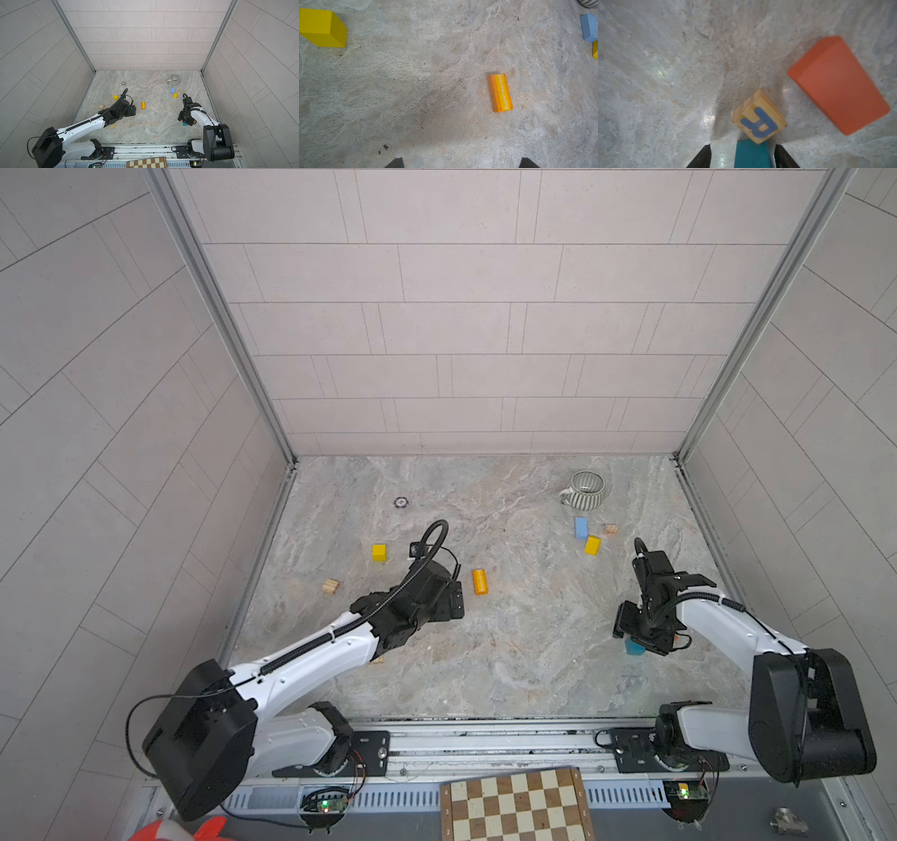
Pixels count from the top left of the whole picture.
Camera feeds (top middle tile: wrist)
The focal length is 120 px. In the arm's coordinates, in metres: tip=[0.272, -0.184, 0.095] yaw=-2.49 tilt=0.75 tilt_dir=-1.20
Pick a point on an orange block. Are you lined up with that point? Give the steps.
Orange block: at (500, 92)
Where the gripper would land if lowered straight down: (445, 147)
Offset right in the image ≈ 0.085 m
Offset up in the image ≈ 0.076 m
Image right, in the arm's axes = (cos(yaw), sin(yaw)) = (cos(-2.49), sin(-2.49)) = (-0.795, -0.606)
Image up, in the arm's axes = (-sin(yaw), cos(yaw)) = (0.606, -0.795)
Move = offset right × image right + offset up × image up = 0.085 × (-0.795, -0.606) + 0.076 × (0.606, -0.795) = (-0.022, -0.112) m
Goal = tip + move = (0.272, -0.184) + (-0.022, -0.112) = (0.250, -0.296) m
Length of the move = √((-0.022)² + (-0.112)²) = 0.114 m
Lined up (within 0.02 m)? 0.114 ≥ 0.02, so no
